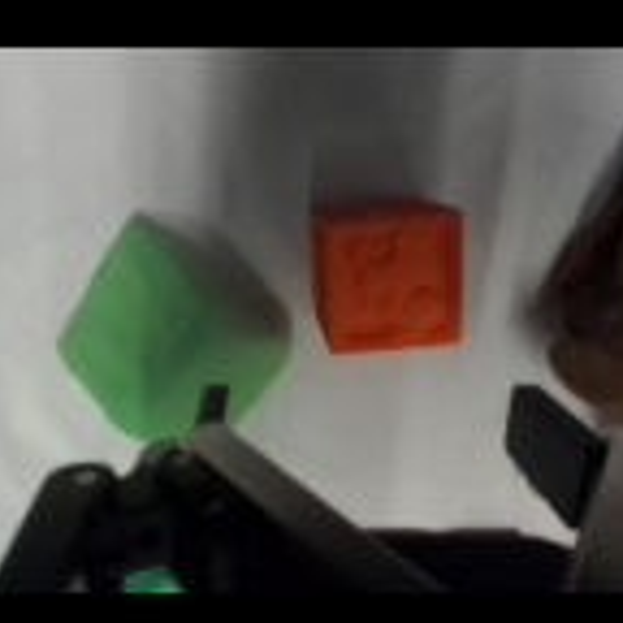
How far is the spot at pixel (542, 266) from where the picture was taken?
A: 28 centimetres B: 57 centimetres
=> A: 28 centimetres
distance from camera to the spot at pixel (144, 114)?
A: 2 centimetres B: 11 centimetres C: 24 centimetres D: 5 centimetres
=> C: 24 centimetres
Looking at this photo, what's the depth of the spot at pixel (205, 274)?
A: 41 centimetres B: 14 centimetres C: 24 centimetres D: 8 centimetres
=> C: 24 centimetres
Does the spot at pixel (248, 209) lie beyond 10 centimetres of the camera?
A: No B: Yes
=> B: Yes
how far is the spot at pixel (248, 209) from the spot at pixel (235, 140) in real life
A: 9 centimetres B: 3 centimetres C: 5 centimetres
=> B: 3 centimetres
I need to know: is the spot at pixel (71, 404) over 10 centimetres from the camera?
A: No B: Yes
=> B: Yes
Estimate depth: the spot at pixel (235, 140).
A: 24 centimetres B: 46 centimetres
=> A: 24 centimetres
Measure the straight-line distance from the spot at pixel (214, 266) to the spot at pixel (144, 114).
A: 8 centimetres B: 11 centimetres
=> A: 8 centimetres
